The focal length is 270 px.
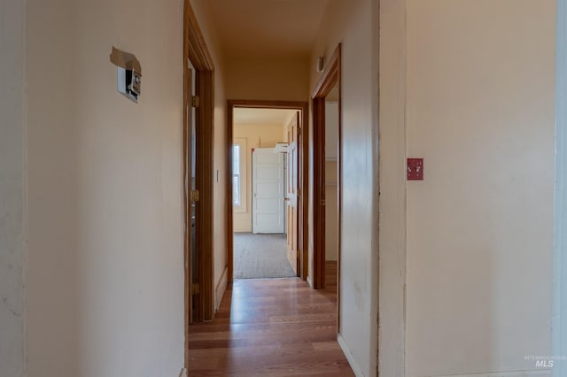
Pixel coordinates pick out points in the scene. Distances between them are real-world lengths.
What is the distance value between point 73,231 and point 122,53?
1.79 ft

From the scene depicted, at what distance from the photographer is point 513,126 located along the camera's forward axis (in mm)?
1467

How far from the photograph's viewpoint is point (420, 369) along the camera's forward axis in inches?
55.9

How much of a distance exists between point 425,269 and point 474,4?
1.41 metres

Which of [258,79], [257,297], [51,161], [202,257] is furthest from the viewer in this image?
[258,79]

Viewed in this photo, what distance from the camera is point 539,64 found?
4.80 ft

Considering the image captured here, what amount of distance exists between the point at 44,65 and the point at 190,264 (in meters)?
1.92

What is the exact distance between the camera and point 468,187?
1452 millimetres

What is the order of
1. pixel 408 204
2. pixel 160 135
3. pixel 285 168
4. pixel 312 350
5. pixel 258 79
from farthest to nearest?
pixel 285 168 → pixel 258 79 → pixel 312 350 → pixel 408 204 → pixel 160 135

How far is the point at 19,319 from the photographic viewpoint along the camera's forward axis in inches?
16.7

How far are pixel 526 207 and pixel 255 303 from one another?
2164 mm

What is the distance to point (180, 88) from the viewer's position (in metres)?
1.44

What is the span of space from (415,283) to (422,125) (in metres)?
0.82

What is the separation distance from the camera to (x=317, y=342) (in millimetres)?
1946

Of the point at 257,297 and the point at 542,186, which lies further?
the point at 257,297

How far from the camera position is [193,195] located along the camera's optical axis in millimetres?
2219

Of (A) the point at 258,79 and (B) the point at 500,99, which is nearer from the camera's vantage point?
(B) the point at 500,99

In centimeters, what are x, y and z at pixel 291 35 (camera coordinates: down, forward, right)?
(-157, 281, 8)

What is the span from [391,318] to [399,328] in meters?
0.06

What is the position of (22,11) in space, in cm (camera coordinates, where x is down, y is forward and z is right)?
(-28, 43, -41)

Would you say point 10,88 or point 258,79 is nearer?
point 10,88

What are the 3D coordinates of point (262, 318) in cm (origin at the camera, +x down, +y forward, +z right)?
(109, 229, -17)

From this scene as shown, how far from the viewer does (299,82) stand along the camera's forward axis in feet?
10.7
